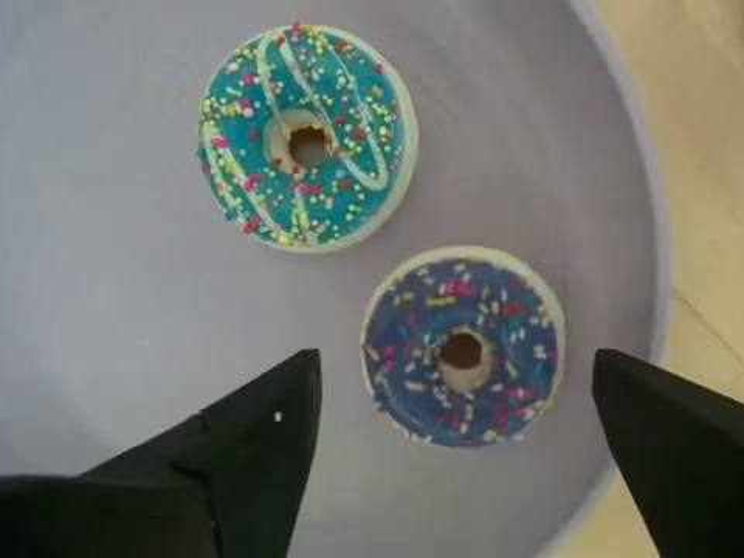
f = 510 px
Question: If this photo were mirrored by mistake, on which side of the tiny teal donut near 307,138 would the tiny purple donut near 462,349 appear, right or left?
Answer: Left.

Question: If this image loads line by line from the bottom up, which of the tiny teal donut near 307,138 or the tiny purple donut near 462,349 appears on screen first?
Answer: The tiny purple donut.

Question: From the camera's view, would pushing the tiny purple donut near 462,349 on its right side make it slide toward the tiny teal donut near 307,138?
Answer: Yes.

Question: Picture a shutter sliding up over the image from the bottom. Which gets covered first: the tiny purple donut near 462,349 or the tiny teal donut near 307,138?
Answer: The tiny purple donut.

